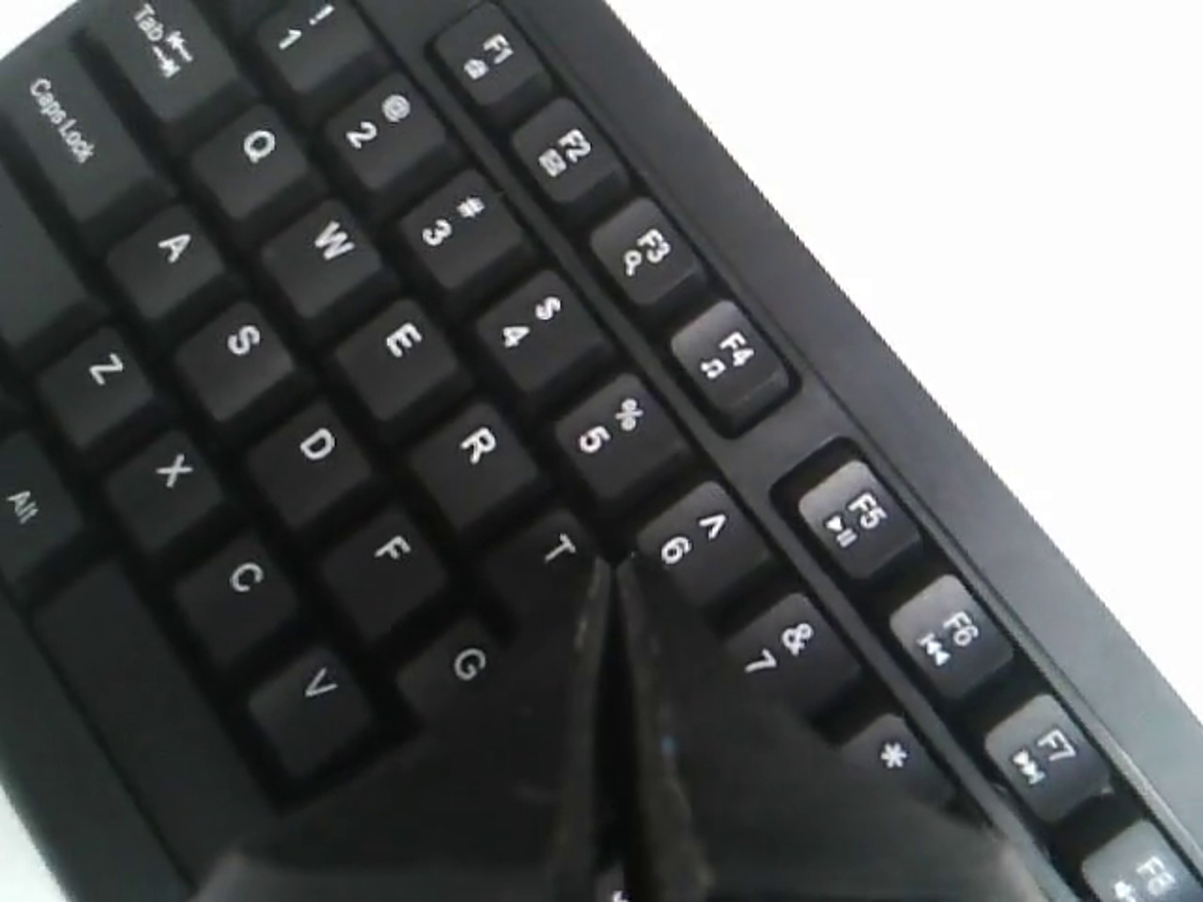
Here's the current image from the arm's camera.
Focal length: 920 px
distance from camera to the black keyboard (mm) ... 135
